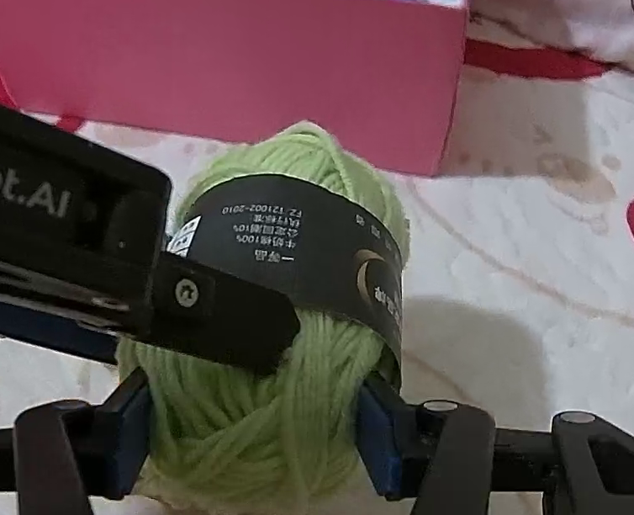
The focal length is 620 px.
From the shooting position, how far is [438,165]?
0.33 metres

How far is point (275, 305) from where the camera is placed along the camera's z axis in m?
0.12

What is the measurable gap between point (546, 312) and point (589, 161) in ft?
0.39

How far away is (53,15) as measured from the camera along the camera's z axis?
0.995 feet

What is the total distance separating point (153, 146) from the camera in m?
0.35

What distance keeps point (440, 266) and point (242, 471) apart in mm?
190

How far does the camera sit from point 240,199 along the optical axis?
0.15 meters

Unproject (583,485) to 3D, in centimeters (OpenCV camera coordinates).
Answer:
(3.5, 2.9, 7.1)

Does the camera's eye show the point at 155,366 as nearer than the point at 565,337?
Yes

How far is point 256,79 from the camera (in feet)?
1.02

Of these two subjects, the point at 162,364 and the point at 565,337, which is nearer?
the point at 162,364

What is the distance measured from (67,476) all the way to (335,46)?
9.87 inches

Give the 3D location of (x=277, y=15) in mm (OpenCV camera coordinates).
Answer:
(-17, -112, 276)

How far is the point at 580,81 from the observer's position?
39.0cm

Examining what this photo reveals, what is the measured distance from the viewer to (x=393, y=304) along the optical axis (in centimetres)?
15.1

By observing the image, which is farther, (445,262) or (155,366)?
(445,262)

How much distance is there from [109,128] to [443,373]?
0.24 m

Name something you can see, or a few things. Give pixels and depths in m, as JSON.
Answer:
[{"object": "pink box", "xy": [218, 69], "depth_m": 0.311}]
